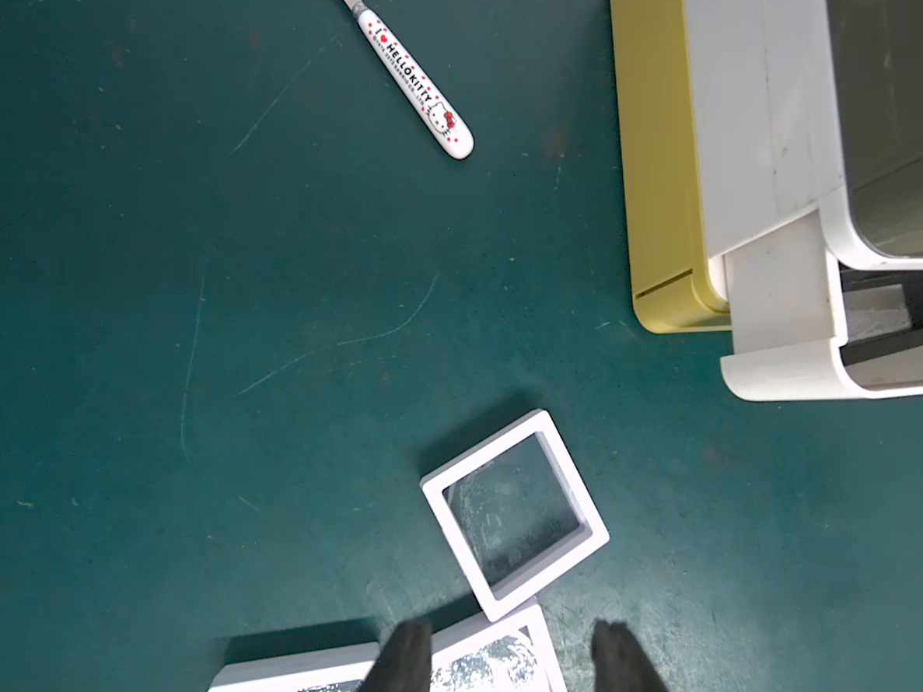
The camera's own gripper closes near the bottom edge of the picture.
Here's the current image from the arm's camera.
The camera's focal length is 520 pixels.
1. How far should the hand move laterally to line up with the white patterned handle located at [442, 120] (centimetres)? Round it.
4 cm to the left.
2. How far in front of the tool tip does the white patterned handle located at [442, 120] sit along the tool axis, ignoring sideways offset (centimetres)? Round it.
22 cm.
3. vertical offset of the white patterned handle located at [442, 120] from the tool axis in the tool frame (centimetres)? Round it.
7 cm up.
